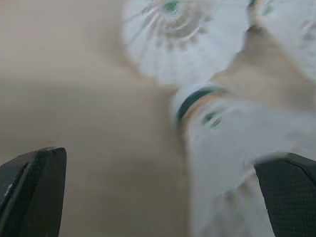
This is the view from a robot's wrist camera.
How far away from the viewer does pixel (x=155, y=186) sit in cm? Answer in JSON.

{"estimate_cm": 11.3}

Checking: how far is pixel (x=313, y=101) from my camera right now in cm? Answer in JSON.

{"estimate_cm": 14.6}

farther from camera: pixel (x=291, y=58) than pixel (x=205, y=87)? Answer in JSON.

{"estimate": true}

Depth of pixel (x=130, y=9) from the viewer in cm? Answer in JSON.

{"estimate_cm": 16.0}

Estimate depth: pixel (x=271, y=191). Give it in cm. Answer in JSON.

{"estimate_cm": 9.1}

How far would I have to move to get from pixel (x=155, y=186) to pixel (x=291, y=58) in a straight line in cm? Answer in JSON.

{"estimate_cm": 10.9}

